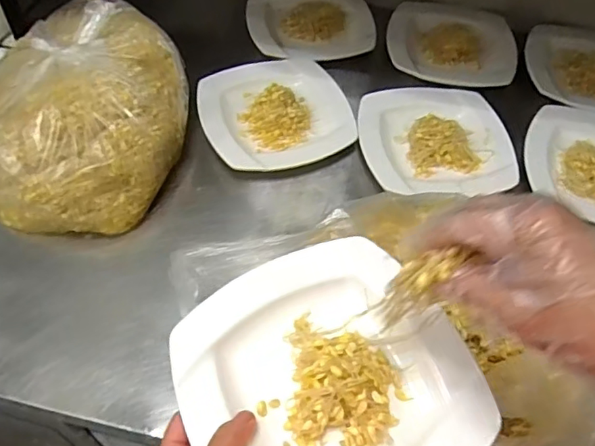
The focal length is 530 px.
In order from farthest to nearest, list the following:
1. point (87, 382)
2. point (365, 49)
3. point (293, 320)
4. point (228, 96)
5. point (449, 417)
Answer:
point (365, 49)
point (228, 96)
point (87, 382)
point (293, 320)
point (449, 417)

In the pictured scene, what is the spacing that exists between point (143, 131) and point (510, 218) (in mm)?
453

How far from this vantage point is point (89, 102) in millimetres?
597

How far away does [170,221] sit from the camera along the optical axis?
25.08 inches

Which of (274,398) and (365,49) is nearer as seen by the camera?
(274,398)

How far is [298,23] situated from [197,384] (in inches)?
23.63

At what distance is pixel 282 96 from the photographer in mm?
700

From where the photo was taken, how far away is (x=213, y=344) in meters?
0.398

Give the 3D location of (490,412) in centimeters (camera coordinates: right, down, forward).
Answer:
(13.5, 13.3, 37.2)

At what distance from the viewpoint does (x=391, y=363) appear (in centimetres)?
40.4

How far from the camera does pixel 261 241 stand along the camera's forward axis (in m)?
0.527

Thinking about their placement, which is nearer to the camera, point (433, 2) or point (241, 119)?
point (241, 119)

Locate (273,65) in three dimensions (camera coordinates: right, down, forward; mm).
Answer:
(-34, -226, 758)

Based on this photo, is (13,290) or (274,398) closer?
(274,398)

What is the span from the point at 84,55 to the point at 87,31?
0.034 meters

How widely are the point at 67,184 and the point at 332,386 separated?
0.379 meters

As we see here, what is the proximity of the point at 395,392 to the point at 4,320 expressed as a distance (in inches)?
16.81

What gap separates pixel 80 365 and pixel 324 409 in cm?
31.1

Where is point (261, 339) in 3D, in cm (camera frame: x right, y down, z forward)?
(-2.8, 9.0, 41.0)

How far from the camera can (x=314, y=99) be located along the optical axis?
737 mm

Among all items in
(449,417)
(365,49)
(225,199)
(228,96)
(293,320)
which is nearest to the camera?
(449,417)

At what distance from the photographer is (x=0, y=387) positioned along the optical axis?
526mm

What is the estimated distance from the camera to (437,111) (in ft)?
2.382
